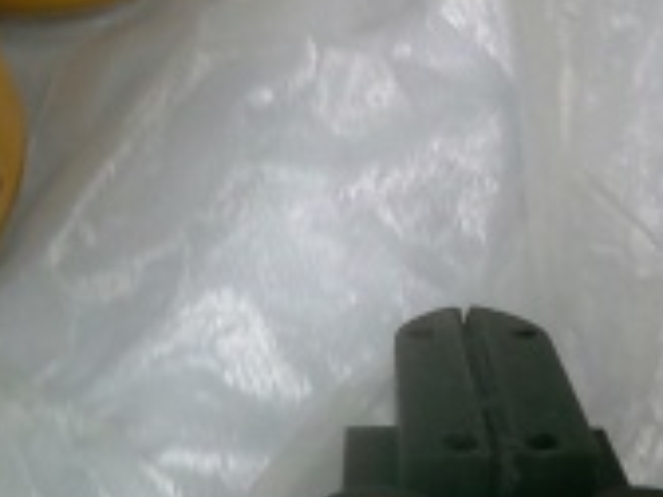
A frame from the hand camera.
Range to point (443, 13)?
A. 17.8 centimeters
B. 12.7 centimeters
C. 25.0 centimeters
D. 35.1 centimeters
B
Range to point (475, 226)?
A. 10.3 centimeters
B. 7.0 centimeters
A
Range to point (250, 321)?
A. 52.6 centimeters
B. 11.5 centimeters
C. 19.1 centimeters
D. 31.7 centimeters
B
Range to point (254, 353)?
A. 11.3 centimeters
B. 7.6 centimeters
A
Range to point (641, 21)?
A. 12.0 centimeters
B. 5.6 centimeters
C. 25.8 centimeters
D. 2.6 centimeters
A
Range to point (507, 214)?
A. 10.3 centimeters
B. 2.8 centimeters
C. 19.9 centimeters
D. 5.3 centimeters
A
